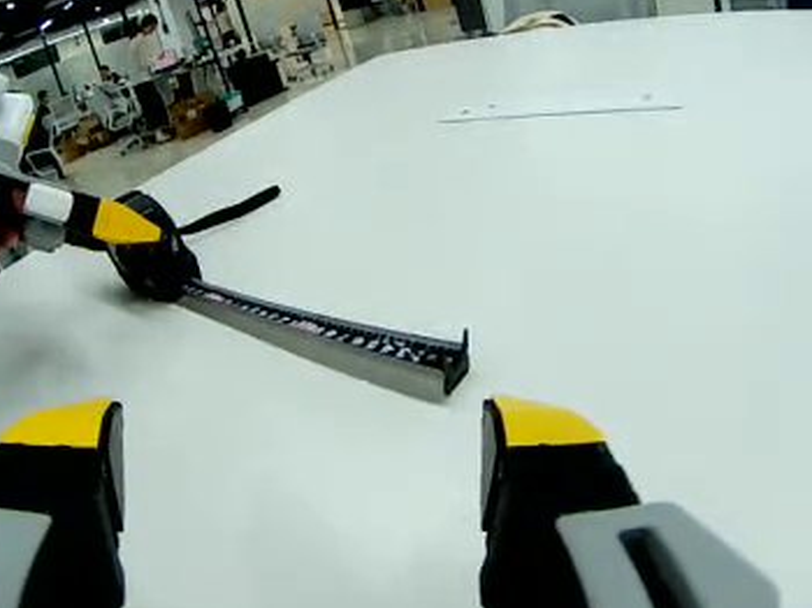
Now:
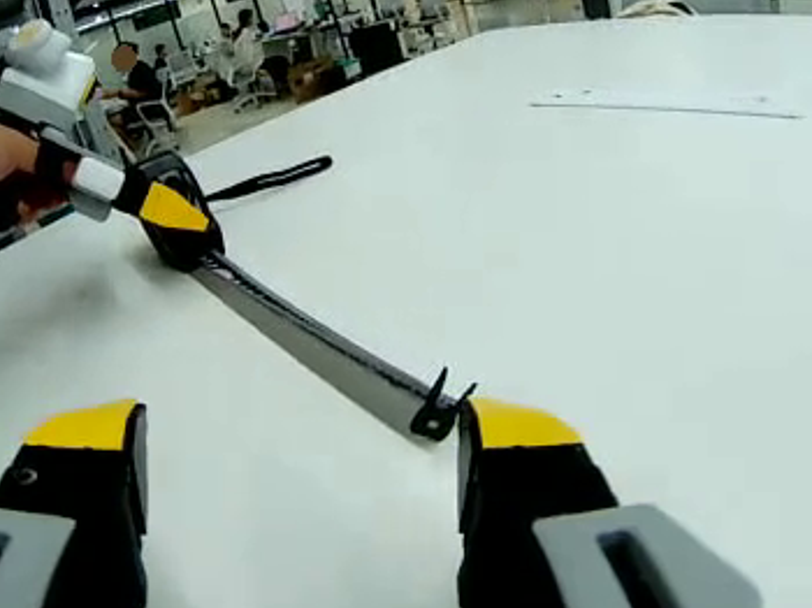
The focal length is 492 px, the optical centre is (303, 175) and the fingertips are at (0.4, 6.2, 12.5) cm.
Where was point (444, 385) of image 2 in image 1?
[468, 346]
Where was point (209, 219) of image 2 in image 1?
[170, 237]
